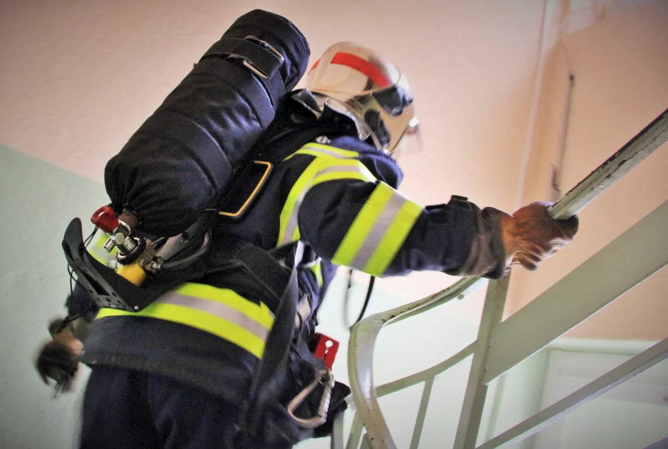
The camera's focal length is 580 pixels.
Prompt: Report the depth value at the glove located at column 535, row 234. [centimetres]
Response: 106

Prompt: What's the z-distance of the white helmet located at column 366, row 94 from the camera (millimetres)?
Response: 1478

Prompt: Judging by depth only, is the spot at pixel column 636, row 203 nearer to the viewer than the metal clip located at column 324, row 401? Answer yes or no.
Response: No

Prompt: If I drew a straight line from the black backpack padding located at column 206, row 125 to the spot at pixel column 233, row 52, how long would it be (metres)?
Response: 0.24

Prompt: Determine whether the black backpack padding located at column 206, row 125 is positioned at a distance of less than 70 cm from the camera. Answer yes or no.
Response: No

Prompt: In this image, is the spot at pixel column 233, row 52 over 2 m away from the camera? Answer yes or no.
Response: No

